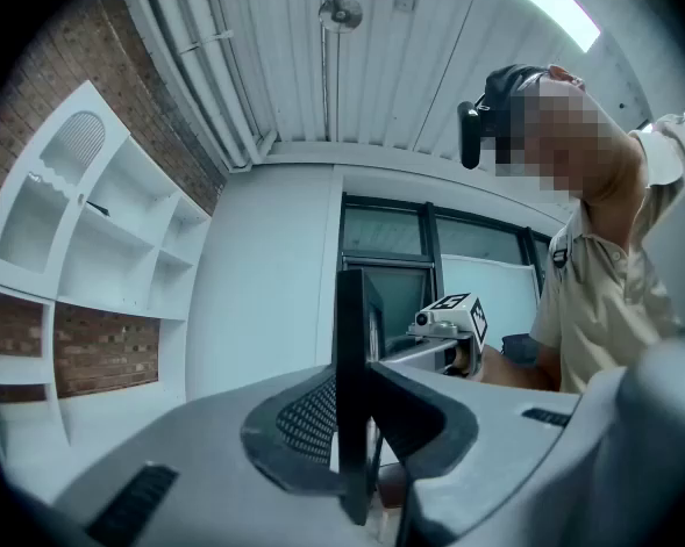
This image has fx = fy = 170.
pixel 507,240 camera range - 70 inches
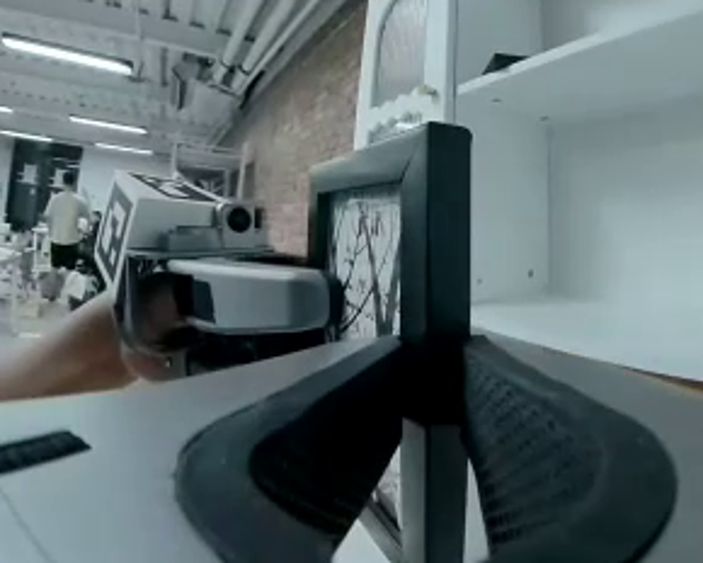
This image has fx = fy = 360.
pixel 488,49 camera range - 19 inches
